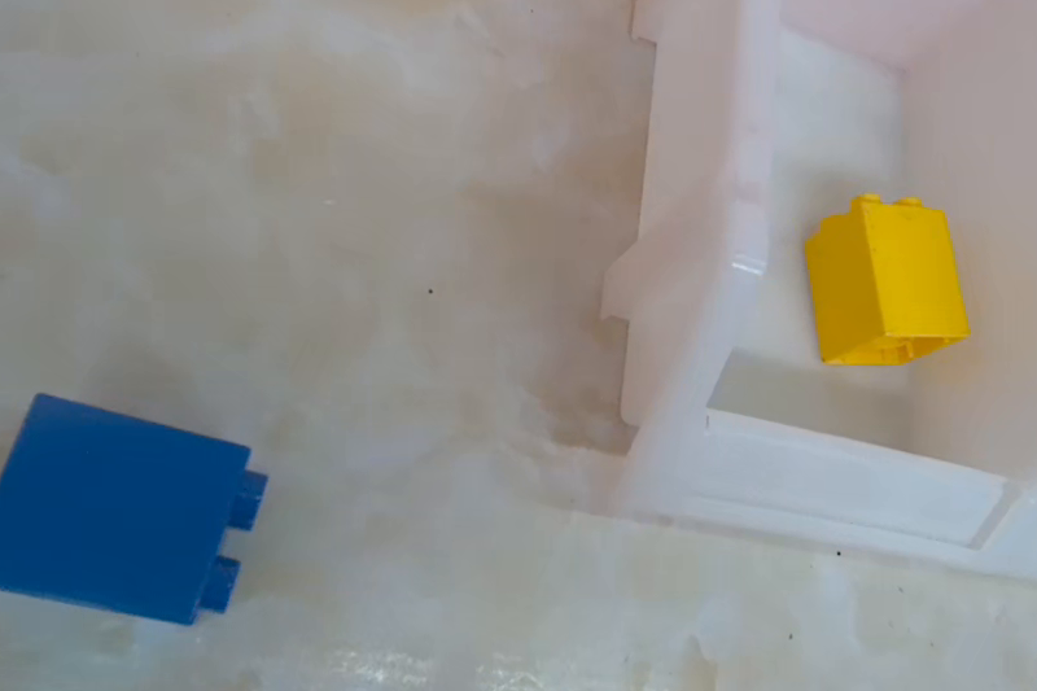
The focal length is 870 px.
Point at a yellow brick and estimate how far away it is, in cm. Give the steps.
Location: (883, 254)
Opposite edges: (812, 290), (955, 267)
Size in the image = √((955 − 812)² + (290 − 267)²) = 145 px
Actual size ≈ 4.3 cm
Depth = focal length × actual size ÷ size in the image = 870 × 4.3 ÷ 145 = 25.8 cm
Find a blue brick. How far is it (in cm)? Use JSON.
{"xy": [122, 498], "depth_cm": 16.1}
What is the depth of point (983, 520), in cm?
23.5
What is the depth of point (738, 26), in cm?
20.0
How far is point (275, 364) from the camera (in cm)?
20.9
